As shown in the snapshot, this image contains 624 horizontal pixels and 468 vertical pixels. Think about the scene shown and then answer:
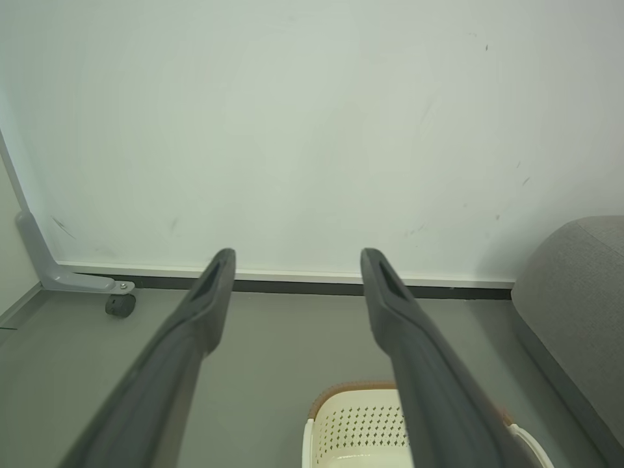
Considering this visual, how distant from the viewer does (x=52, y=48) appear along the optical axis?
52.6cm

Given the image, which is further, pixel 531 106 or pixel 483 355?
pixel 483 355

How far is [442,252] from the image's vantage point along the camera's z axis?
78.7cm

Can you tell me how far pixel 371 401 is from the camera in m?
0.473

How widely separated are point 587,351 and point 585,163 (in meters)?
0.422

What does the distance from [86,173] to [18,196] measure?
0.134 metres

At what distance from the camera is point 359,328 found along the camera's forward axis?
74.4 cm

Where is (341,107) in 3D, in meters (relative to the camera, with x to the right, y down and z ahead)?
(0.058, -0.243, 0.612)

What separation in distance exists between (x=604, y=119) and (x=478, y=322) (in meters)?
0.520

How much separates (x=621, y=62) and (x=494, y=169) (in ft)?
0.963

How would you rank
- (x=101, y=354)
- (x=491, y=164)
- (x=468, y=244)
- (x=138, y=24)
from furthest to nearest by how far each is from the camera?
(x=468, y=244)
(x=491, y=164)
(x=101, y=354)
(x=138, y=24)

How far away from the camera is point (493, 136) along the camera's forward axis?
660 millimetres

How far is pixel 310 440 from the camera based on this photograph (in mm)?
371

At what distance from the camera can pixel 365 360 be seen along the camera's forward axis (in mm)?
670

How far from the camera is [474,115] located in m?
0.636

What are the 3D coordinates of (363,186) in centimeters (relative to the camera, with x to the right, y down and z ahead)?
(11.3, -10.2, 69.3)

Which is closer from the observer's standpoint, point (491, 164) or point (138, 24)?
point (138, 24)

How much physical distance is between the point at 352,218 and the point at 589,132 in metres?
0.527

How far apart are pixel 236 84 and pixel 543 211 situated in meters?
0.742

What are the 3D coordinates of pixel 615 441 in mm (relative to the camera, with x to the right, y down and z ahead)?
(480, 327, 463)

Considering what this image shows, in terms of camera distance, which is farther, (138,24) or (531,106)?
(531,106)

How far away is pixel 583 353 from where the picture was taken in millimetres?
529

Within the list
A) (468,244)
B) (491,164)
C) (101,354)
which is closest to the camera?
(101,354)
